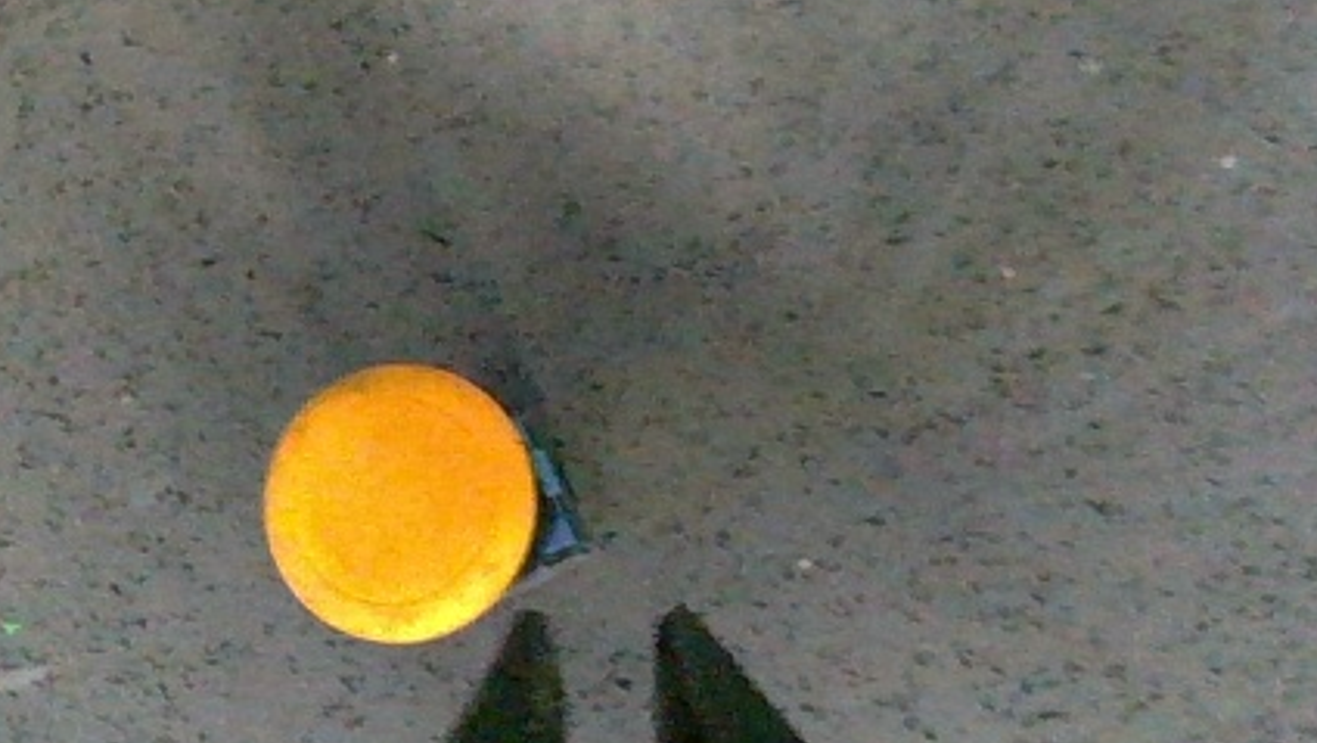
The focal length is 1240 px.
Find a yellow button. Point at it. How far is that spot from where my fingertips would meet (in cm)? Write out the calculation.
Where the fingertips would meet: pixel (601, 647), depth ≈ 10.0 cm
Yellow button: pixel (402, 492), depth ≈ 16.7 cm
Ahead = object depth - fingertip depth = 16.7 - 10.0 = 6.7 cm
Right of the fingertips ≈ -2.2 cm
Down from the fingertips ≈ -0.6 cm
Straight-line distance = sqrt(ahead^2 + right^2 + down^2) = sqrt(6.7^2 + (-2.2)^2 + (-0.6)^2) = 7.1 cm
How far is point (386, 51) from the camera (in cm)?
26.0
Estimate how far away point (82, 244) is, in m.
0.26
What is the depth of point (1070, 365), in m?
0.23
